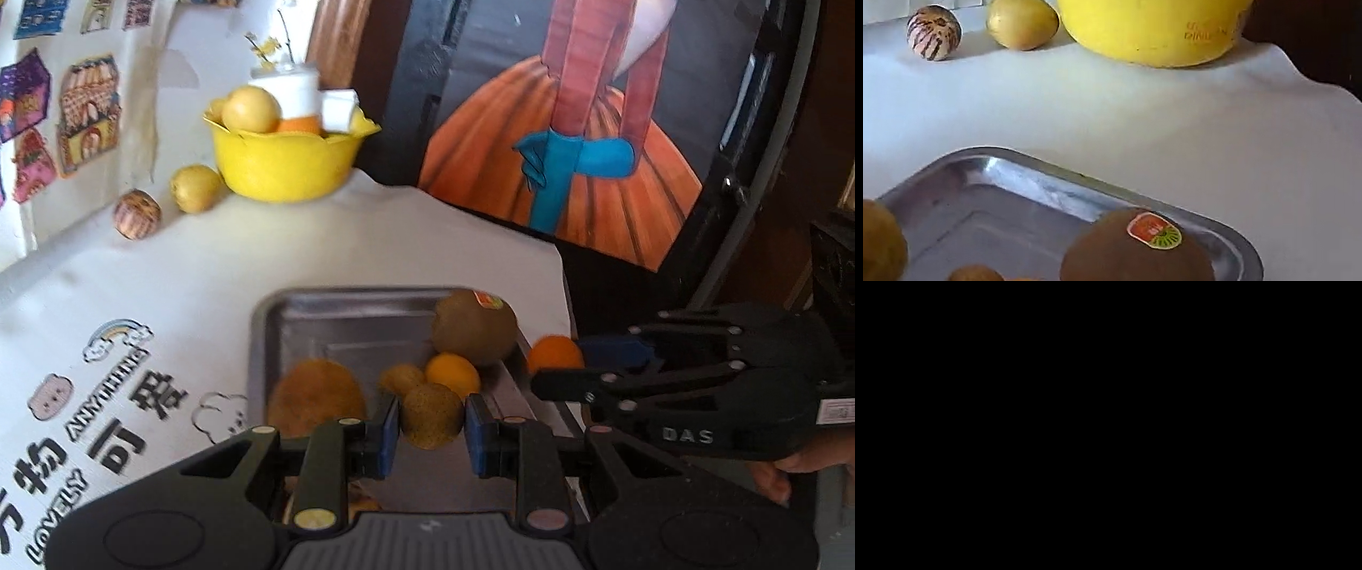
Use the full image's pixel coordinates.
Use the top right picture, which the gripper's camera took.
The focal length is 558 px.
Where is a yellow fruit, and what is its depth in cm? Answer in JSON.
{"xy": [1023, 20], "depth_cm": 47.2}
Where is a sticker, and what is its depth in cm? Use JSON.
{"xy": [1153, 231], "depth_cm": 22.0}
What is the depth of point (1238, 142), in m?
0.381
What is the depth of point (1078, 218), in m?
0.309
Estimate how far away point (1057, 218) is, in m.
0.310
